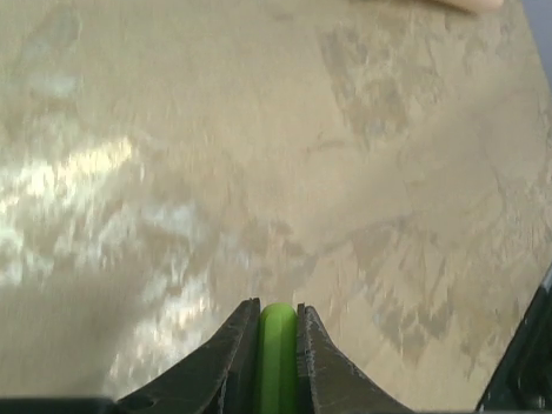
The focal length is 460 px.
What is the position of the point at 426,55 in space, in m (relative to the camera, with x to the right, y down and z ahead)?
(0.124, -0.124, 0.377)

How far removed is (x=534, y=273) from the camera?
1.454 feet

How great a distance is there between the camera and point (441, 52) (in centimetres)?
39.5

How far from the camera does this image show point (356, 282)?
0.908ft

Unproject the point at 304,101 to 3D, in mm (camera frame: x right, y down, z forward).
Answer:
(17, -62, 277)

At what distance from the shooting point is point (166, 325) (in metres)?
0.198

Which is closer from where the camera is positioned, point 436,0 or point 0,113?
point 0,113

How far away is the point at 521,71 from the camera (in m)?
0.509

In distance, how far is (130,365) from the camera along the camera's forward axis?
0.607 ft

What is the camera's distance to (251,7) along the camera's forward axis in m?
0.264

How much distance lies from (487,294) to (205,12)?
1.007ft

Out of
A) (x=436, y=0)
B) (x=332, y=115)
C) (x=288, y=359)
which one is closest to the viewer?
(x=288, y=359)

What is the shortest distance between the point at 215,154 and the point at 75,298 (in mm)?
93

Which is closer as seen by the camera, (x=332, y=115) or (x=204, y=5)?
(x=204, y=5)

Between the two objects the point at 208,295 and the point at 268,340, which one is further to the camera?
the point at 208,295

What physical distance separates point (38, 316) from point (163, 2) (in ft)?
0.503

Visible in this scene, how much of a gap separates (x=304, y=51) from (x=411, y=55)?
0.120m

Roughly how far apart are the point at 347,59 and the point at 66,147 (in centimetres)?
19.4

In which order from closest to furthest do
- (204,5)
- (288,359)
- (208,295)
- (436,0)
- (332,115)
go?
(288,359) < (208,295) < (204,5) < (332,115) < (436,0)

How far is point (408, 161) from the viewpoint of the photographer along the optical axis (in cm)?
33.5

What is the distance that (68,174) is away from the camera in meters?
0.186

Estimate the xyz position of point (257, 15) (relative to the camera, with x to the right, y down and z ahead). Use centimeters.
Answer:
(-1.0, -10.7, 26.5)
